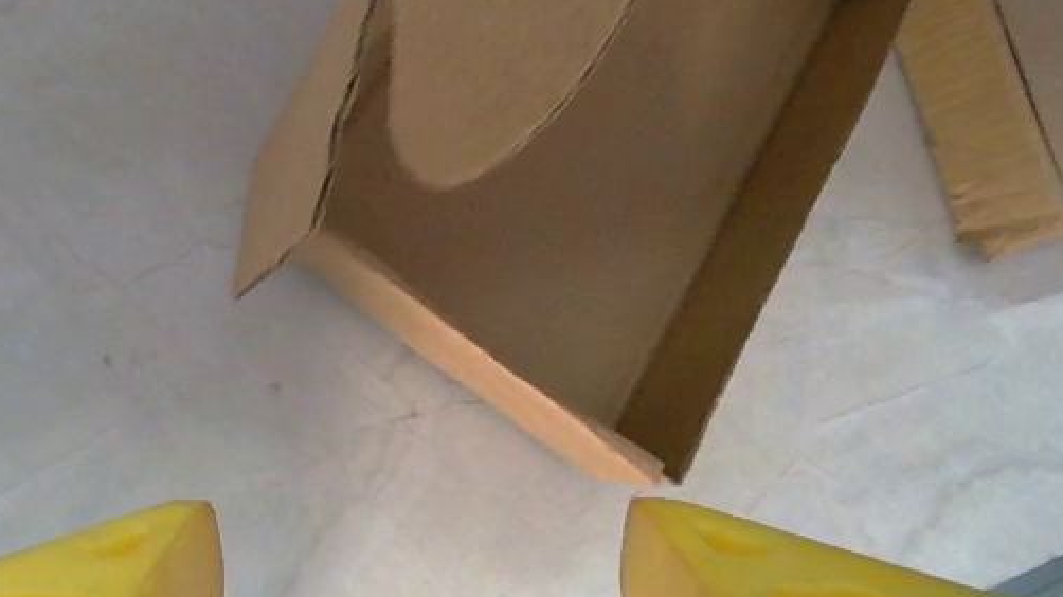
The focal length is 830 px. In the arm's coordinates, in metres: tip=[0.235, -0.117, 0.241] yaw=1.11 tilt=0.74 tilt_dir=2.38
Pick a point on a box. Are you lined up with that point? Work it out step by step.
Box: at (1004, 28)
Going straight down, the gripper lands at: (258, 474)
Error right in the image ≈ 0.315 m
Error up in the image ≈ 0.189 m
Image right, in the arm's axes = (cos(yaw), sin(yaw)) = (cos(1.11), sin(1.11)) = (0.445, 0.896)
Image up, in the arm's axes = (-sin(yaw), cos(yaw)) = (-0.896, 0.445)
Move = error right × image right + error up × image up = 0.315 × (0.445, 0.896) + 0.189 × (-0.896, 0.445) = (-0.029, 0.366) m
Goal = tip + move = (0.235, -0.117) + (-0.029, 0.366) = (0.206, 0.249) m
Distance to move = √((-0.029)² + 0.366²) = 0.367 m
Lined up (within 0.02 m)? 0.367 ≥ 0.02, so no
